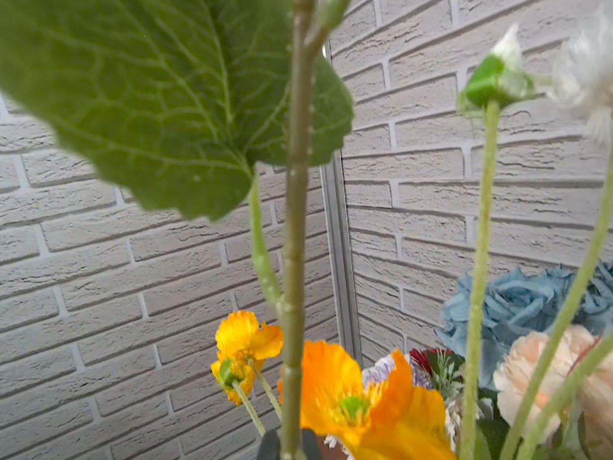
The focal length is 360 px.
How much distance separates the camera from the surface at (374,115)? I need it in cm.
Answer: Maybe 66.8 cm.
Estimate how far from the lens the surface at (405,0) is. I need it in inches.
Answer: Looks like 22.2 in.
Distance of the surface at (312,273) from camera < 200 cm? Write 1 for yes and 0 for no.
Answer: 1
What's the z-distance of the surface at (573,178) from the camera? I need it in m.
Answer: Its depth is about 0.417 m.
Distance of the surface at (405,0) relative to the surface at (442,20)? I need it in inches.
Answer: Approximately 3.1 in.
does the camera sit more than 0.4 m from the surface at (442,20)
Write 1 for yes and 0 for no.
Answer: 1
